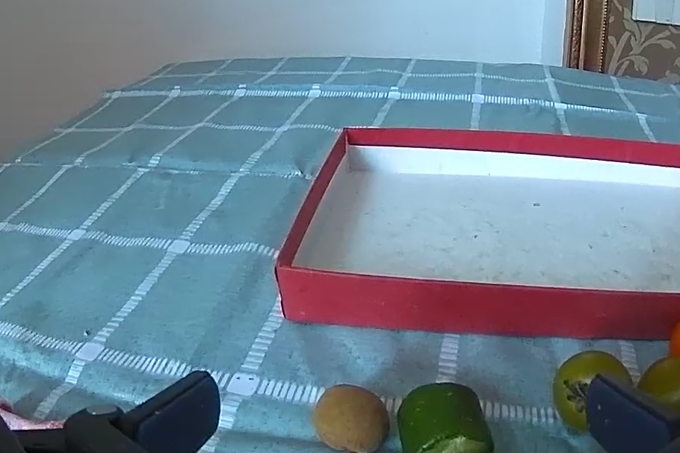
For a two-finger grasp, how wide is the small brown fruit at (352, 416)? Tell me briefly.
Somewhere near 29mm.
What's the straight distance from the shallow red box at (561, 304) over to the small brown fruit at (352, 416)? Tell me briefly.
111mm or so.
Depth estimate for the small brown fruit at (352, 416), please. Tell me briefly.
About 199mm from the camera.
